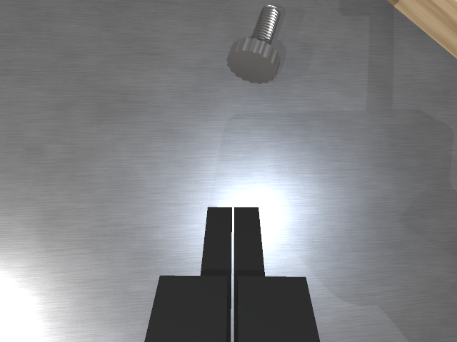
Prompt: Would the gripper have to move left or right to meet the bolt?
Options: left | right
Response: right

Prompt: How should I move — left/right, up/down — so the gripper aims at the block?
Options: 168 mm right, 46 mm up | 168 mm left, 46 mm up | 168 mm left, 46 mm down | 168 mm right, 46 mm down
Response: 168 mm right, 46 mm up

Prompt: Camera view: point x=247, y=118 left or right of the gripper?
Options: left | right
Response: right

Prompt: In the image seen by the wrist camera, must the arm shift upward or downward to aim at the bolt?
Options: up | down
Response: up

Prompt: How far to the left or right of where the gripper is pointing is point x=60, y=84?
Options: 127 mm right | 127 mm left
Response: 127 mm left

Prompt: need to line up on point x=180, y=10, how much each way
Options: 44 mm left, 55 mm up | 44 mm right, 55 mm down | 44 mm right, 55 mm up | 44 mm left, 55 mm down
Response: 44 mm left, 55 mm up

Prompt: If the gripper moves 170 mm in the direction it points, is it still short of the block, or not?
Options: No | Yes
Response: Yes

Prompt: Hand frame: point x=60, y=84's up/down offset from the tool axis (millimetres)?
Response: 11 mm up

